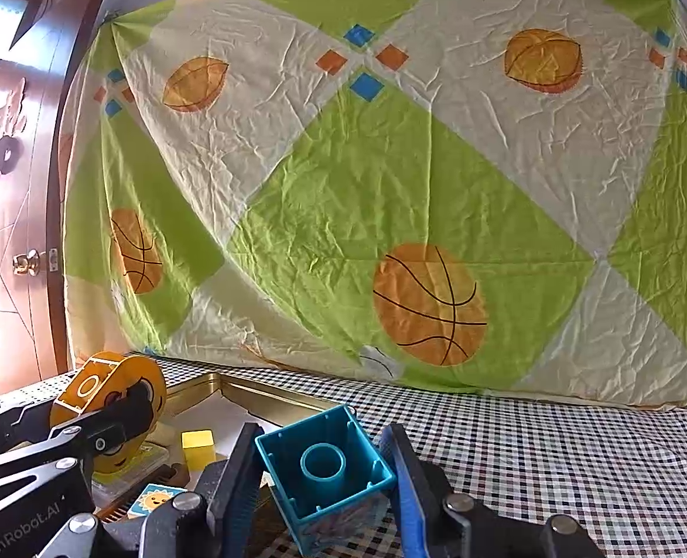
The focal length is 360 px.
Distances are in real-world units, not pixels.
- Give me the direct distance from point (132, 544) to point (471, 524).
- It comes to 7.4 centimeters.
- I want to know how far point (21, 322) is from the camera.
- Roughly 68.1 centimeters.
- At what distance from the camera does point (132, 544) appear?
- About 5.2 centimeters from the camera.
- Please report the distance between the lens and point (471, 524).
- Maybe 5.9 centimeters.
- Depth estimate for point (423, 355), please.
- Roughly 47.1 centimeters from the viewpoint.
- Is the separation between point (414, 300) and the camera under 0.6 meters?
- yes
